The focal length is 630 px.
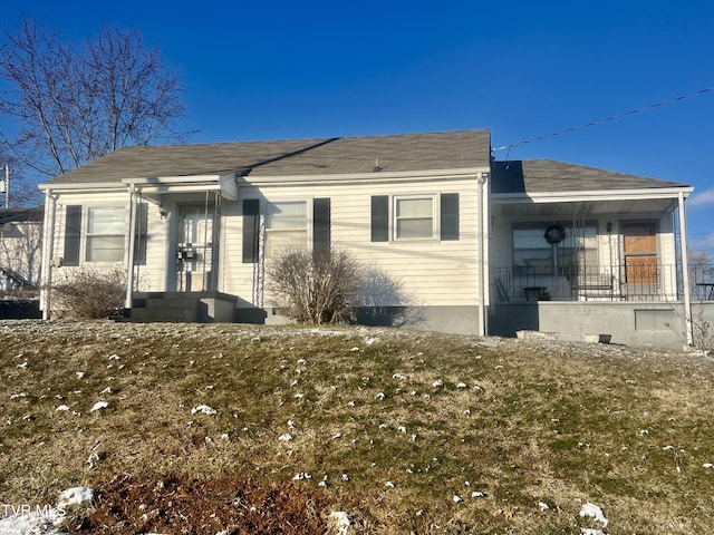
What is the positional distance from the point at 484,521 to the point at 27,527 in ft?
9.35

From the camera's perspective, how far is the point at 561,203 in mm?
13906

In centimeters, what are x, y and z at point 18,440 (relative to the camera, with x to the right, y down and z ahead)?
(-279, 143, 521)

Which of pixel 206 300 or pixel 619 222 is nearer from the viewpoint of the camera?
pixel 206 300

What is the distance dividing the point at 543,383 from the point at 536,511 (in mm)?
2526

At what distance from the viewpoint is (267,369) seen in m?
6.82

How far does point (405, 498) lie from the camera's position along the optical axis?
163 inches

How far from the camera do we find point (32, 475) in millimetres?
4684

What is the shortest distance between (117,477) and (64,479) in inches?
15.3

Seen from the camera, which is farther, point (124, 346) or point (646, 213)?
point (646, 213)

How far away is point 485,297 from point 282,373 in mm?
6315

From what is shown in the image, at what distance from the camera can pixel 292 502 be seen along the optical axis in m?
4.16

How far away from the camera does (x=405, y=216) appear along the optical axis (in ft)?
41.2

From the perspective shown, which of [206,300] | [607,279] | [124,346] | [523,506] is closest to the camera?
[523,506]

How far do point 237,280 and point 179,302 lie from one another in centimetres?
159

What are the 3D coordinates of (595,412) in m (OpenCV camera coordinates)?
(2.12, 1.29, 5.62)

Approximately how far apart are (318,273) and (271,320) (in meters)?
2.11

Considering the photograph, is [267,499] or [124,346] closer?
[267,499]

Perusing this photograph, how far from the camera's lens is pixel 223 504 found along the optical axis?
419 cm

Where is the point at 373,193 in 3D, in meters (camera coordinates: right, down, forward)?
(0.33, -1.49, 12.71)

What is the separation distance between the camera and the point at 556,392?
6.14m

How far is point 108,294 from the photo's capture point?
1181 cm

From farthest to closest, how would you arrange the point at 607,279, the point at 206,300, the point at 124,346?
the point at 607,279
the point at 206,300
the point at 124,346
